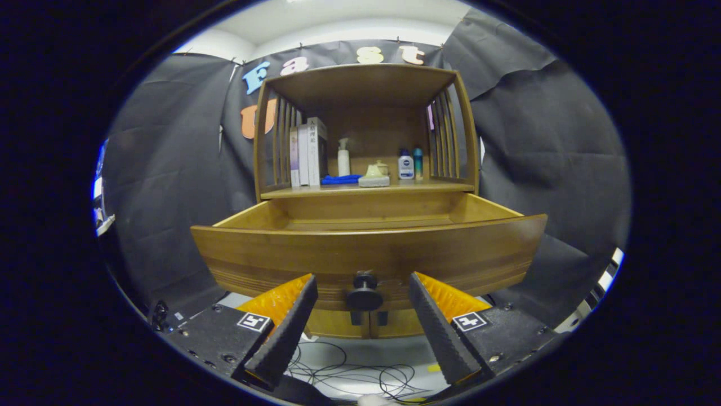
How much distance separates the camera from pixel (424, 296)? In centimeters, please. approx. 10.2 cm
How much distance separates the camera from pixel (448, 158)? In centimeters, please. approx. 52.1 cm
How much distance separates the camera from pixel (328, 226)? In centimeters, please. approx. 46.6 cm
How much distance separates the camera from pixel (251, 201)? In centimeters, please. approx. 102.0 cm
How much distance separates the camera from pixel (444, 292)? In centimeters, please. approx. 10.3 cm
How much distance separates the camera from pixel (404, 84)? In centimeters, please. approx. 45.1 cm
